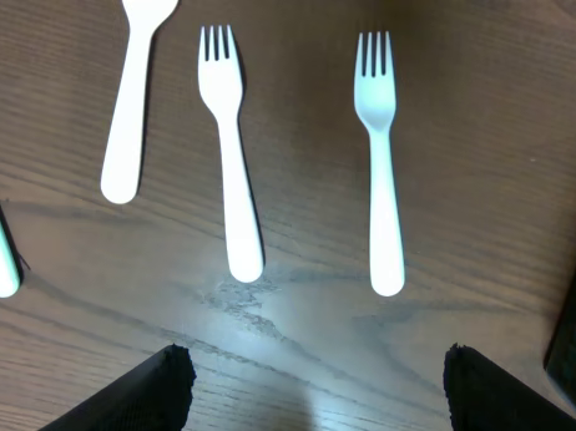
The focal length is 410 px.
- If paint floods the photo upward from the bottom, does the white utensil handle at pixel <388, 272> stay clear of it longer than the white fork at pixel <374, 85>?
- No.
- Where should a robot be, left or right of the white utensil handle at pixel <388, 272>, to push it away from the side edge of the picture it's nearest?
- Right.
